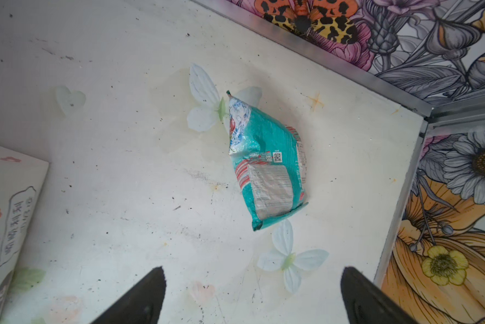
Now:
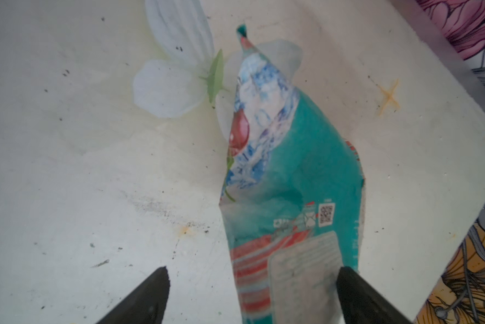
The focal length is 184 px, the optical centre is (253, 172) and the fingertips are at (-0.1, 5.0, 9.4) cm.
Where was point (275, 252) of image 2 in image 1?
[249, 164]
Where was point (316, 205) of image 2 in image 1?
[271, 152]
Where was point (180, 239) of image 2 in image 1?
[214, 192]
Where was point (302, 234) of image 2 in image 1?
[264, 162]
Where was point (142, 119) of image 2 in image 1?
[192, 133]
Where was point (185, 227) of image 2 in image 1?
[215, 185]
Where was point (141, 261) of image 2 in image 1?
[195, 206]
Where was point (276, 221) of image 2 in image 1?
[250, 155]
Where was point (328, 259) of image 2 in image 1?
[280, 174]
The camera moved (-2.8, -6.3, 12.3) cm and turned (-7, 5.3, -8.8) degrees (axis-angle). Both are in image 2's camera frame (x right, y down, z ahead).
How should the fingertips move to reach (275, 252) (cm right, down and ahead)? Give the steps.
Match in image 1: (249, 164)
Lens distortion: small
With the camera's turn undone = (249, 164) rotated by (7, -5.3, 8.8) degrees = (235, 139)
Parallax in y = 139 - 252 = -113 px
Pixels from centre = 139 - 172 = -33 px
Depth = (focal length * move down - pixels from centre * move ahead) / parallax = (184 * (-6.3) - (-33) * 12.3) / (-113) = (-1159.2 - (-405.9)) / (-113) = -753.3 / (-113) = 6.7 cm
Right of the camera: about 0.8 cm
Down from the camera: about 2.7 cm
From the fingertips = (right, down, depth) - fingertips = (0.8, 2.7, 6.7) - (-0.1, 5.0, 9.4) = (0.9, -2.3, -2.7) cm
Is that point where the fingertips would close? no
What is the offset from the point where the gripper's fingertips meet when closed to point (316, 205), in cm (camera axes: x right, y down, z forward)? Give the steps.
Match in image 1: (271, 152)
Lens distortion: small, but non-square pixels can throw off triangulation
Estimated depth: about 9.2 cm
Right of the camera: about 3.1 cm
Down from the camera: about 1.5 cm
From the fingertips = (right, down, depth) - fingertips = (3.1, 1.5, 9.2) - (-0.1, 5.0, 9.4) = (3.2, -3.5, -0.2) cm
Is that point where the fingertips would close? no
